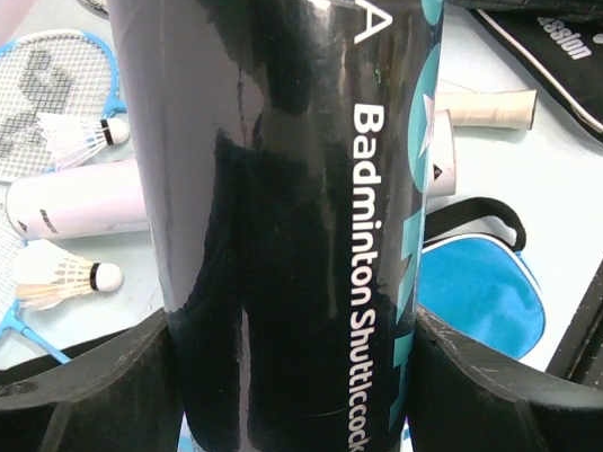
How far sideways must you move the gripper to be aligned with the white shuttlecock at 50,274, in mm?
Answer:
left by 224 millimetres
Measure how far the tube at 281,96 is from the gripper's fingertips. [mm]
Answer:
90 millimetres
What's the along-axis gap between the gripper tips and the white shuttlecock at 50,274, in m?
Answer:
0.153 metres
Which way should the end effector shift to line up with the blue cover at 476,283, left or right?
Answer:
right
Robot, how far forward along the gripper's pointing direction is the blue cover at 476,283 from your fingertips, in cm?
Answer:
10.4 centimetres
